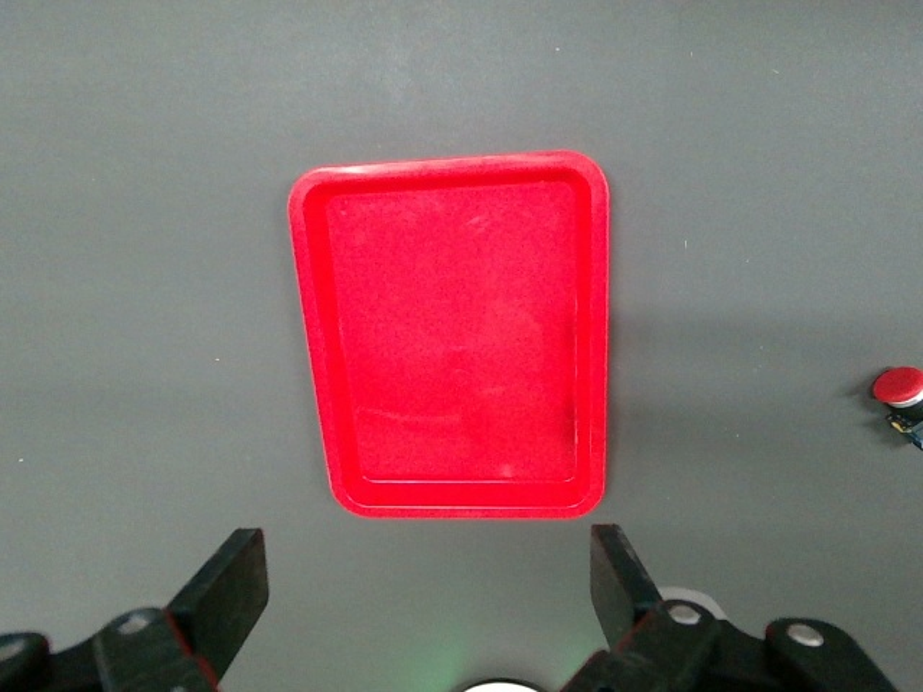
Does the shallow red plastic tray at [599, 346] lie closer than 8 in to the tips of the claw? Return a boolean.
Answer: false
